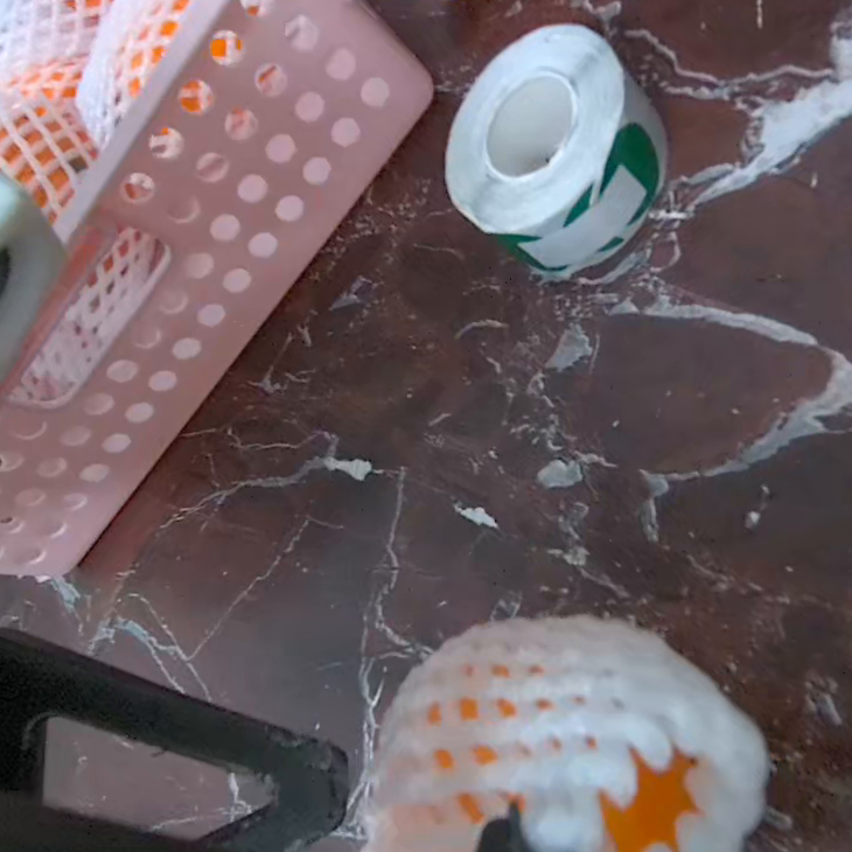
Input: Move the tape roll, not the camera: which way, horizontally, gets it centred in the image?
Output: left
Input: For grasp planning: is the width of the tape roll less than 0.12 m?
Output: yes
